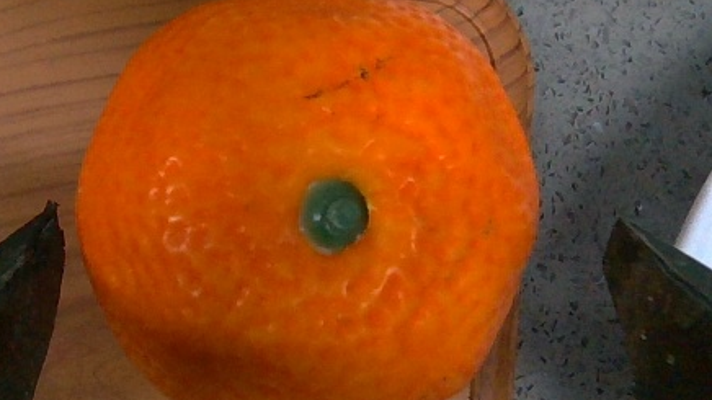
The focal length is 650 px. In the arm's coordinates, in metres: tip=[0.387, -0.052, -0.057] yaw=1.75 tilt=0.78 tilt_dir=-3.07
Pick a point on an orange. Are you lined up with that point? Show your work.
Orange: at (302, 211)
Going straight down, the gripper lands at: (334, 239)
Offset right in the image ≈ -0.009 m
Offset up in the image ≈ 0.002 m
Image right, in the arm's axes = (cos(yaw), sin(yaw)) = (cos(1.75), sin(1.75)) = (-0.178, 0.984)
Image up, in the arm's axes = (-sin(yaw), cos(yaw)) = (-0.984, -0.178)
Move = offset right · image right + offset up · image up = -0.009 · (-0.178, 0.984) + 0.002 · (-0.984, -0.178) = (0.000, -0.009) m
Goal = tip + move = (0.387, -0.052) + (0.000, -0.009) = (0.387, -0.061) m
Length of the move = √(0.000² + (-0.009)²) = 0.009 m
Lined up (within 0.02 m)? 0.009 < 0.02, so yes
